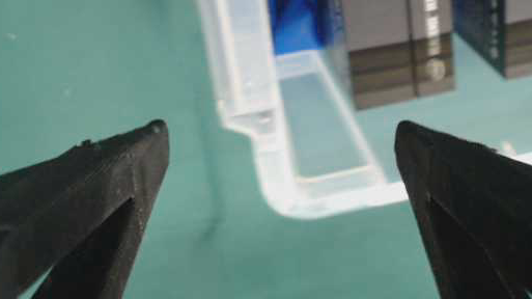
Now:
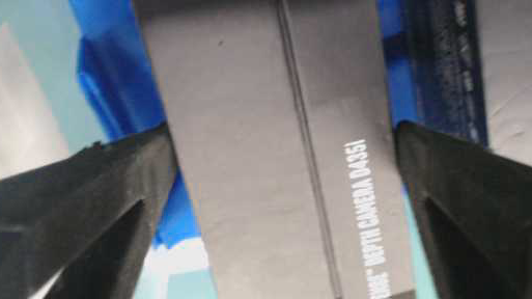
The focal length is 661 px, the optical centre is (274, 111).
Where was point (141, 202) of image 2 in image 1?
on the gripper
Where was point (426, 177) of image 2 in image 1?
on the gripper
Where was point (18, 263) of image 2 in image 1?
on the gripper
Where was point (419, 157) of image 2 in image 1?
on the gripper
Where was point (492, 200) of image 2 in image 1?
on the gripper
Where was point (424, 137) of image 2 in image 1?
on the gripper
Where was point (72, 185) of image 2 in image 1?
on the gripper
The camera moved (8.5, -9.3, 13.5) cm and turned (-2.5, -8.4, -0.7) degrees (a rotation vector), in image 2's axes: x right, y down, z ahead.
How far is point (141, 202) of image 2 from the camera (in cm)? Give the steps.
Same point in image 1: it moves with the camera, so can't triangulate
Depth ~ 14.5 cm
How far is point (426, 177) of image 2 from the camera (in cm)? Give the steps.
Same point in image 1: it moves with the camera, so can't triangulate
Depth ~ 14.0 cm
